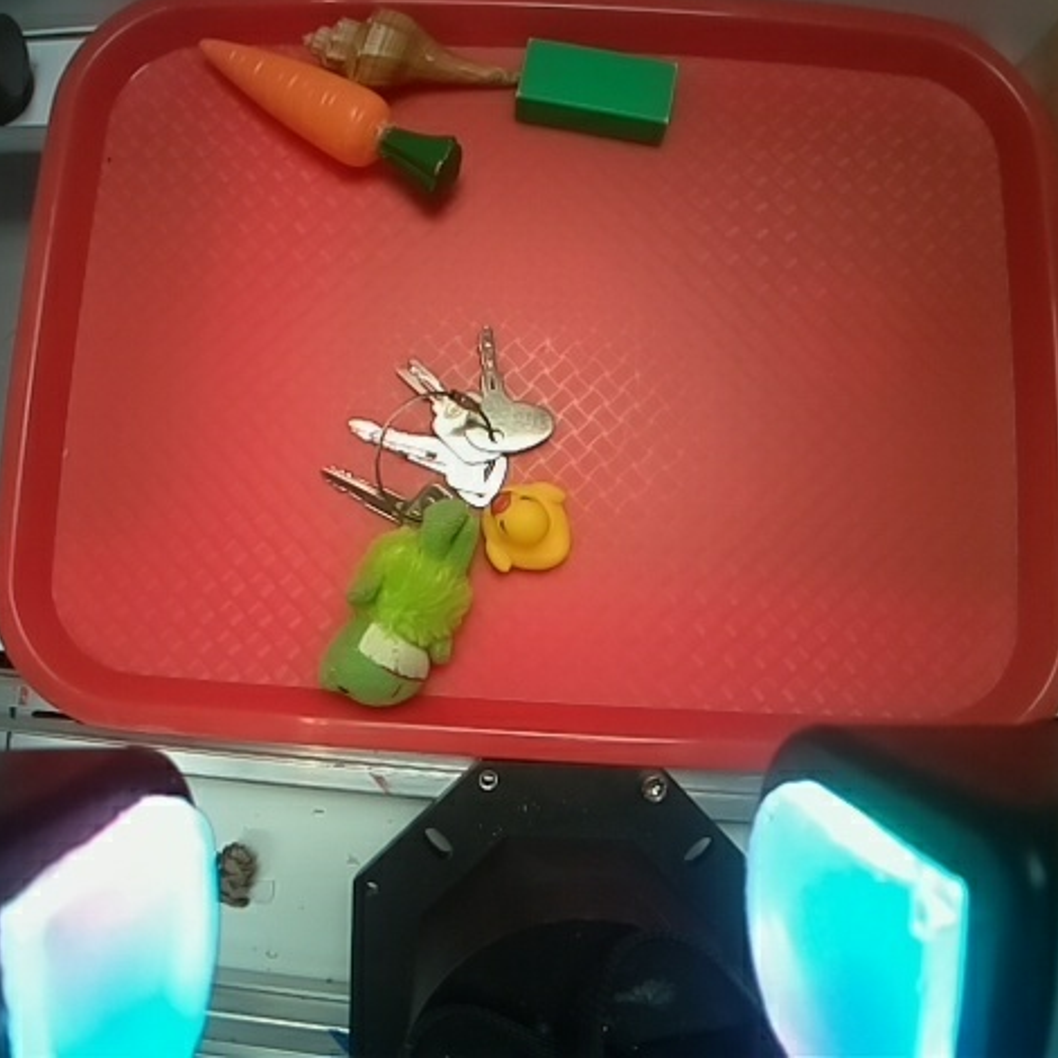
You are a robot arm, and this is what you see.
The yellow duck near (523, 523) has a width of 3.2 centimetres.
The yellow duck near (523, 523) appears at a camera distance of 28.3 centimetres.
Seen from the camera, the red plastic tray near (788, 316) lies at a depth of 29.7 centimetres.
